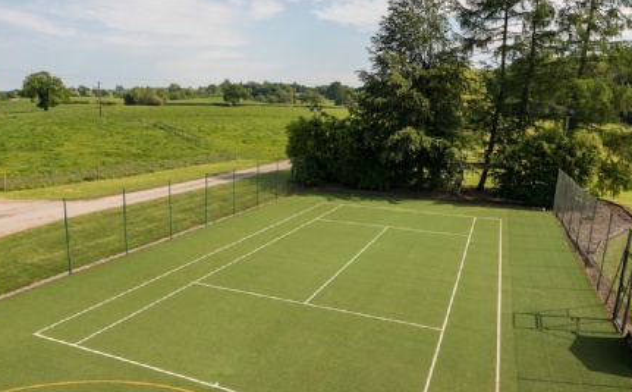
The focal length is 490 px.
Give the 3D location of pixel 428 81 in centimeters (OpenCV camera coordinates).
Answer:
(704, -729, 3285)

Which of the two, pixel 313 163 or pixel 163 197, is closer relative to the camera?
pixel 163 197

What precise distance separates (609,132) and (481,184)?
7.69m

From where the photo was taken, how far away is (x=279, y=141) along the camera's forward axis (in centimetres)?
6227

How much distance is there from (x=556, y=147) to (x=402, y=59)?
34.6 feet

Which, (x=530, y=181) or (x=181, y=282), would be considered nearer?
(x=181, y=282)

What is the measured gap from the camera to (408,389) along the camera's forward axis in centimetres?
1023

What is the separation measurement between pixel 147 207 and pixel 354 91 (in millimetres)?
17781

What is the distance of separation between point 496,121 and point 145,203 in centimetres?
2359

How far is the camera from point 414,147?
31359mm

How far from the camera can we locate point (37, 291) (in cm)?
1390

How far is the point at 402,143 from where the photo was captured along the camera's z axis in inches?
1255

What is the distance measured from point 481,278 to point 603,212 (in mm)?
13215

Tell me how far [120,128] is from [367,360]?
54.9 m

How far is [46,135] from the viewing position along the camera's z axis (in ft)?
165

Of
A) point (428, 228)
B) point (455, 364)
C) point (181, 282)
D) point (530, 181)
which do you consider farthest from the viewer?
point (530, 181)

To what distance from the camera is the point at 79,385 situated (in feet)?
30.8

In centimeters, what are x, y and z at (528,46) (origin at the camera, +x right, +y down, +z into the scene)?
(1312, -936, 3307)

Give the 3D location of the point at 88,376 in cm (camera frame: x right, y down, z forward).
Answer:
(-475, 377, 973)

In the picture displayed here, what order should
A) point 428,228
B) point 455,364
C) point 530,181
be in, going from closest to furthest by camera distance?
1. point 455,364
2. point 428,228
3. point 530,181

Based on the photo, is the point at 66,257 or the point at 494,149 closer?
the point at 66,257

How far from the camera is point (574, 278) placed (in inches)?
709

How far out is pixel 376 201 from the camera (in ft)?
103
